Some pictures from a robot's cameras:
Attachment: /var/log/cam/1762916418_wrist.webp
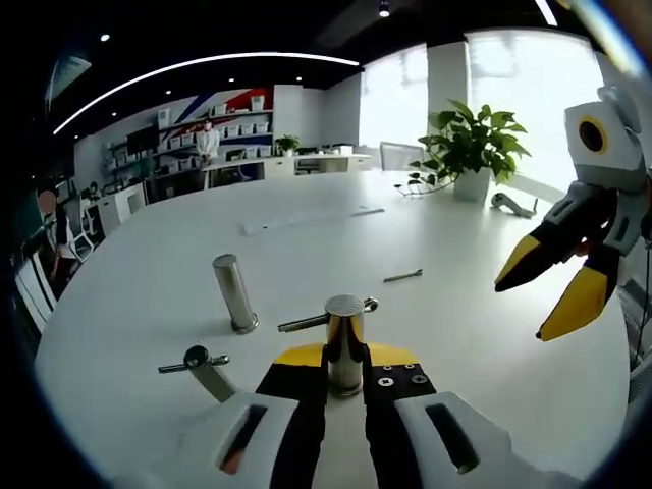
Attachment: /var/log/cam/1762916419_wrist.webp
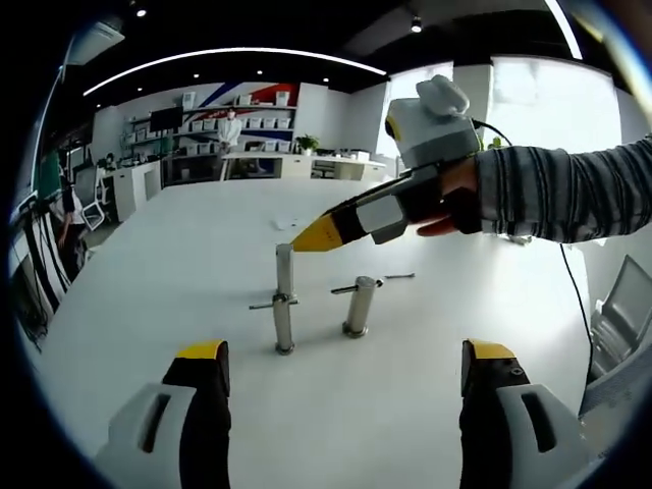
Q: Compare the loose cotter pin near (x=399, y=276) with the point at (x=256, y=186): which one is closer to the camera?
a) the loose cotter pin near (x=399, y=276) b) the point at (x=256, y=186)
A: a) the loose cotter pin near (x=399, y=276)
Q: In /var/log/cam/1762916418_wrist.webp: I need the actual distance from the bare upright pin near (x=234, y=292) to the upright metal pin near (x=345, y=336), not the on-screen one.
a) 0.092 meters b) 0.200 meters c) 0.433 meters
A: a) 0.092 meters
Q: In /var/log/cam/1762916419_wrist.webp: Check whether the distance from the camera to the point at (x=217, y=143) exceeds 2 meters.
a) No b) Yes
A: b) Yes
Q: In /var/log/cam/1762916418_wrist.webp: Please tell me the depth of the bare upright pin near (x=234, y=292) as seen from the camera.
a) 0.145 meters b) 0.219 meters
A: a) 0.145 meters
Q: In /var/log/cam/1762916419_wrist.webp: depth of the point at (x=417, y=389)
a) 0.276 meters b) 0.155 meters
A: b) 0.155 meters
